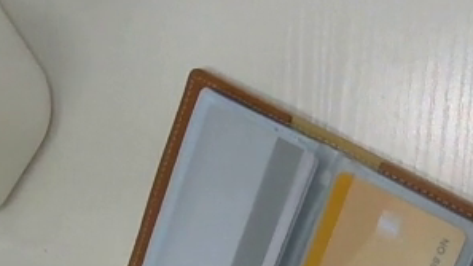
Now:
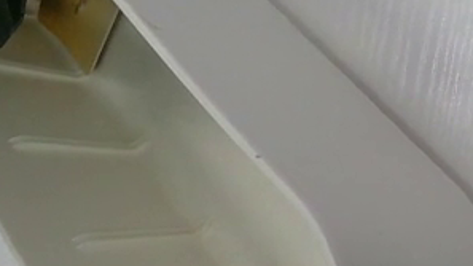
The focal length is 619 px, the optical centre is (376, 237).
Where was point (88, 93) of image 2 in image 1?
out of view
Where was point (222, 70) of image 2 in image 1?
out of view
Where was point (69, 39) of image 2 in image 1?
out of view
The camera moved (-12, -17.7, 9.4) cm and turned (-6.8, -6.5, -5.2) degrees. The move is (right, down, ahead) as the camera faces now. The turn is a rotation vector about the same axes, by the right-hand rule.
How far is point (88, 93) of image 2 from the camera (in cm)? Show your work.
Same point in image 1: out of view, so can't triangulate
Estimated depth ≈ 27.1 cm
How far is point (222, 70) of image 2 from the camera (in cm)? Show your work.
Same point in image 1: out of view, so can't triangulate
Estimated depth ≈ 14.9 cm
